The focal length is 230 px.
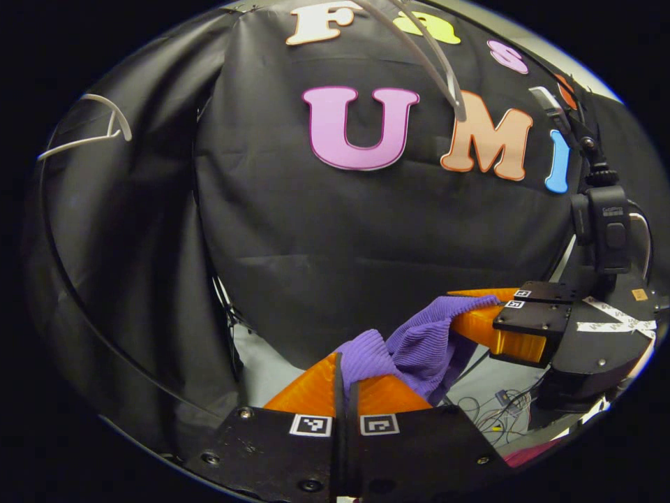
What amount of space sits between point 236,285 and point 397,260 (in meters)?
0.539

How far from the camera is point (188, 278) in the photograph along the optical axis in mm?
587

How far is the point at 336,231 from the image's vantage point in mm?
583

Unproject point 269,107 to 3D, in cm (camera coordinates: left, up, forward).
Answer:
(17.3, 41.3, 44.0)

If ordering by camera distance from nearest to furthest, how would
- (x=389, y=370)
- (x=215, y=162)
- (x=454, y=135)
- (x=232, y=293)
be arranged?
1. (x=389, y=370)
2. (x=454, y=135)
3. (x=215, y=162)
4. (x=232, y=293)

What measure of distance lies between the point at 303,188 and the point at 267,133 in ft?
0.653

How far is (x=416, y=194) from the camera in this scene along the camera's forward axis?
20.47 inches

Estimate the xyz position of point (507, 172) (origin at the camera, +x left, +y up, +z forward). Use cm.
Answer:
(-46.8, 25.3, 44.2)

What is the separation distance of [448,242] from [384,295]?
0.280 m

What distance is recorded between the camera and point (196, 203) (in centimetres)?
57.9

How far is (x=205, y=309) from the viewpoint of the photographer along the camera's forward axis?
2.110 ft

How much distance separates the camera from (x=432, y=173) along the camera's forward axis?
48.6 cm

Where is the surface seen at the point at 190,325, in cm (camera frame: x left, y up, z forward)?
(47.2, -26.7, 57.4)

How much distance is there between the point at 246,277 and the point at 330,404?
0.671m

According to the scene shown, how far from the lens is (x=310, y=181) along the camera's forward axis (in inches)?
20.95

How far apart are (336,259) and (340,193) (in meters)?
0.204

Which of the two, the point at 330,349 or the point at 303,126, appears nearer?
the point at 303,126

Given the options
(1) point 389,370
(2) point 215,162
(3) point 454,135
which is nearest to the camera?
(1) point 389,370

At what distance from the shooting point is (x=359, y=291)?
0.681 metres

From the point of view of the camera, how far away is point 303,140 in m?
0.485

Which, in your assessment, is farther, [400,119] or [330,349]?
[330,349]

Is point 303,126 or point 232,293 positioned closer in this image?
point 303,126

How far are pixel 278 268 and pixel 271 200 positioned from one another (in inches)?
8.91
